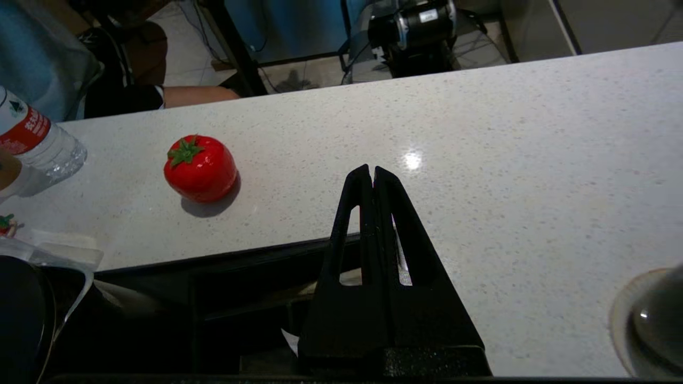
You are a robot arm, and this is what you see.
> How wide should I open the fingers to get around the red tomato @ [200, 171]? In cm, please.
About 7.8 cm.
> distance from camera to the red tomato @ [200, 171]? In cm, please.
About 37.3 cm from the camera.
